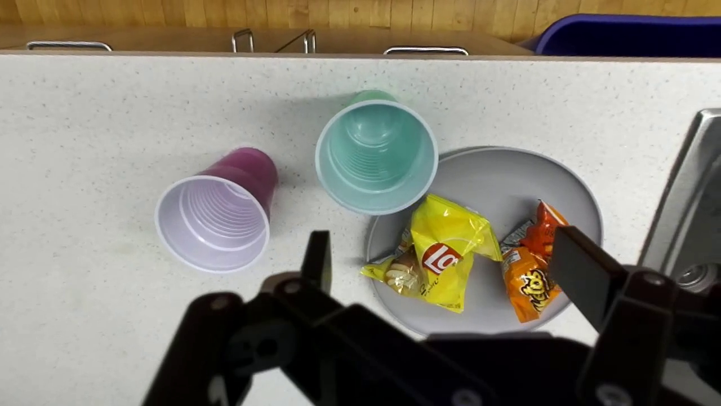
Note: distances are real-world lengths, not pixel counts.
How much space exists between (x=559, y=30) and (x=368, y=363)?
81.5 cm

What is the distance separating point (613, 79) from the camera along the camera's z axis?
15.64 inches

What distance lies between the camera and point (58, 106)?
411 millimetres

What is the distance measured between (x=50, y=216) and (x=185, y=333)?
48.7 centimetres

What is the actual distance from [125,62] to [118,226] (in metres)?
0.188

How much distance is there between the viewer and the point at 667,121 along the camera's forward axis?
0.415 m

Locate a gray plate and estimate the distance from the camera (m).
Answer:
[501, 178], 0.440 m

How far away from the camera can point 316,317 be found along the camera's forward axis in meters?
0.097

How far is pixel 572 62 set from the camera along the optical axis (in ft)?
1.281

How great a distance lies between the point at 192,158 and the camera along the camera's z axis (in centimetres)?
43.5

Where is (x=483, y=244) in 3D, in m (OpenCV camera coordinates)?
(0.119, 0.046, 0.410)

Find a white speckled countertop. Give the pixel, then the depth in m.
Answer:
(84, 316), 0.530 m

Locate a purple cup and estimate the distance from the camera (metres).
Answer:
(216, 219), 0.401 metres

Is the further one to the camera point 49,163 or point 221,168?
point 49,163

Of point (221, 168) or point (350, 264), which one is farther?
point (350, 264)

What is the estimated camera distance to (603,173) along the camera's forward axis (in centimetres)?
44.1

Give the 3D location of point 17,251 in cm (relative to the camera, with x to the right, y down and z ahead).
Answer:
(-41.1, 6.3, 48.7)

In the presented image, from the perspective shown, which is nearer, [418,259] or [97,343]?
[418,259]

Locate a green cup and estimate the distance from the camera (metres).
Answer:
(375,152), 0.415 metres

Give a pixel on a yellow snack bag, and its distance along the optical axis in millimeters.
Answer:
(447, 253), 394 millimeters

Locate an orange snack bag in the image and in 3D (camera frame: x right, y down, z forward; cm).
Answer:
(527, 276), at (16.9, 8.1, 42.6)

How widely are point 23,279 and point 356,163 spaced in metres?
0.449

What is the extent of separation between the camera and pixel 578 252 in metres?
0.139
